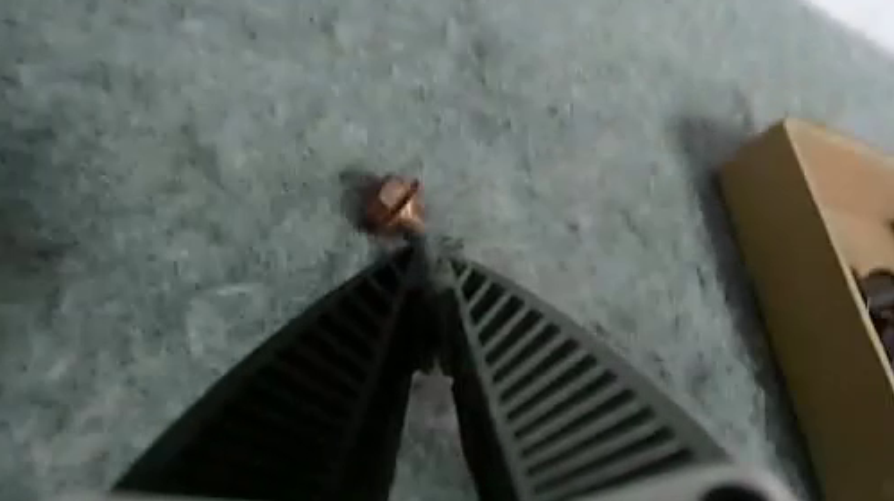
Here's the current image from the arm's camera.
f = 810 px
Input: Which horizontal direction in the frame leads the copper-coloured bolt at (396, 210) to the cardboard box at (798, 201)?
Output: Right
Input: Fingers open to 40 mm. Is the copper-coloured bolt narrow enough for them? Reply YES or NO.
Output: YES
